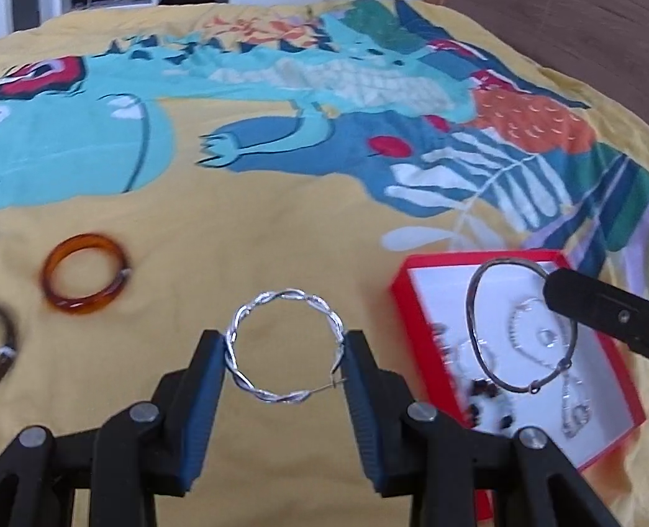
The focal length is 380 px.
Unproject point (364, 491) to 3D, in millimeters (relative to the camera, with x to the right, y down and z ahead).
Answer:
(28, 141, 205)

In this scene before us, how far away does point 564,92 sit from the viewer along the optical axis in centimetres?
65.7

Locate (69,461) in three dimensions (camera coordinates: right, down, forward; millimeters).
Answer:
(-54, 45, 61)

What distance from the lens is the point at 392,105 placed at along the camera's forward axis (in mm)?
574

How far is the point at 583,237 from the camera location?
1.414 feet

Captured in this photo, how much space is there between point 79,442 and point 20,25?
6.382 feet

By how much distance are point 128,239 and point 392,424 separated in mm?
283

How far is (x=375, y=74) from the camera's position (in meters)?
0.673

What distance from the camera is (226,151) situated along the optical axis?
0.400 metres

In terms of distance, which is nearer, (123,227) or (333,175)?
(123,227)

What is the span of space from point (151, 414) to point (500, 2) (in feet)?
4.558

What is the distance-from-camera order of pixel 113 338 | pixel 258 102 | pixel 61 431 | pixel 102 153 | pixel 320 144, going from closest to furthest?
pixel 61 431 → pixel 113 338 → pixel 102 153 → pixel 320 144 → pixel 258 102

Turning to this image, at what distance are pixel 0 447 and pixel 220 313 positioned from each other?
0.192m

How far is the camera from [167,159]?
1.225 ft

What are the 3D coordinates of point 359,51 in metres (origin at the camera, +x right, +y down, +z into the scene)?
(0.093, -0.498, 0.799)

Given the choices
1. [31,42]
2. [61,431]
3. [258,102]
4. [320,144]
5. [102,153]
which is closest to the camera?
[61,431]

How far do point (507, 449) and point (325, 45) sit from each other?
85.3 cm

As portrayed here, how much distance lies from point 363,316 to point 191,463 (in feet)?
0.764

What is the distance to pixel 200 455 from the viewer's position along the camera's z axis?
0.256ft

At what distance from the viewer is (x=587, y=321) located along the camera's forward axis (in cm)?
12.5

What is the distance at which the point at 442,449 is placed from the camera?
7.1cm

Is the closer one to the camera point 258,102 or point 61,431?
point 61,431

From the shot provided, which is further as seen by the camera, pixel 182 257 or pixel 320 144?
pixel 320 144
